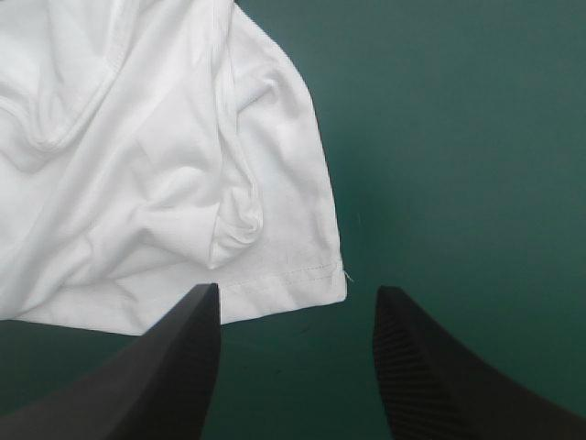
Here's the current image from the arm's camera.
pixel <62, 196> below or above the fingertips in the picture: above
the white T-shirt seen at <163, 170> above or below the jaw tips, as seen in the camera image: above
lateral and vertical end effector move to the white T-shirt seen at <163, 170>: 7.2 cm to the left; 0.1 cm up
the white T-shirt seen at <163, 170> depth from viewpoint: 24.6 cm
